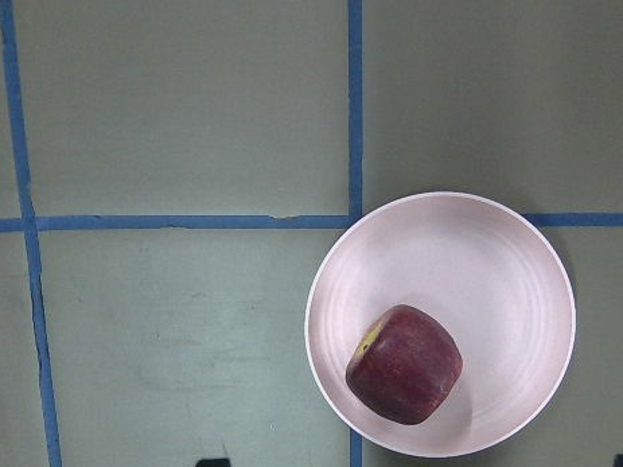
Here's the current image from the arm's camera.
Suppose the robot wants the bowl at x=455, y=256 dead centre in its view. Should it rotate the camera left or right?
right

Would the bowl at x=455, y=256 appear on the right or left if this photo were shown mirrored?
left

